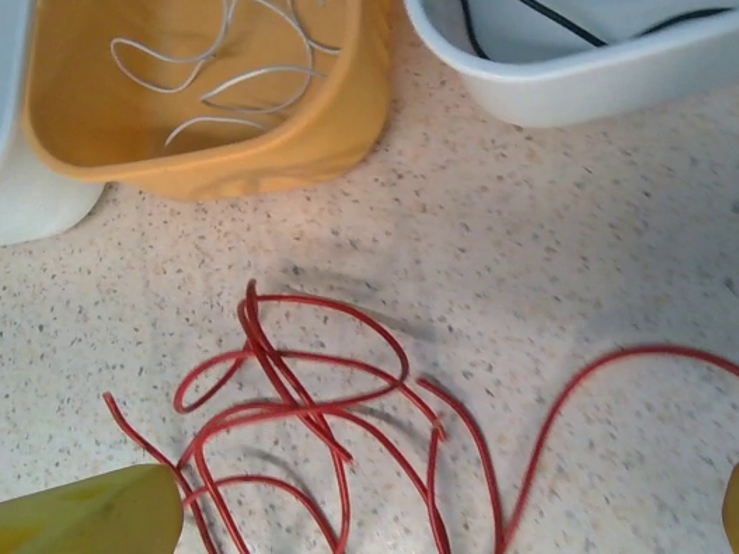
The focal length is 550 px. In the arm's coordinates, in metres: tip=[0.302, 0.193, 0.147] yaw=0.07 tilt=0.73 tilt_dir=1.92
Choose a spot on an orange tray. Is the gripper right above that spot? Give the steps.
Orange tray: at (246, 159)
Where the gripper would land: (529, 454)
Offset right in the image ≈ -0.095 m
Offset up in the image ≈ 0.111 m
Image right, in the arm's axes = (cos(yaw), sin(yaw)) = (cos(0.07), sin(0.07)) = (0.998, 0.070)
Image up, in the arm's axes = (-sin(yaw), cos(yaw)) = (-0.070, 0.998)
Move = offset right × image right + offset up × image up = -0.095 × (0.998, 0.070) + 0.111 × (-0.070, 0.998) = (-0.103, 0.104) m
New position = tip + move = (0.302, 0.193) + (-0.103, 0.104) = (0.199, 0.297) m
Length of the move = √((-0.103)² + 0.104²) = 0.146 m
Lined up (within 0.02 m)? 0.146 ≥ 0.02, so no
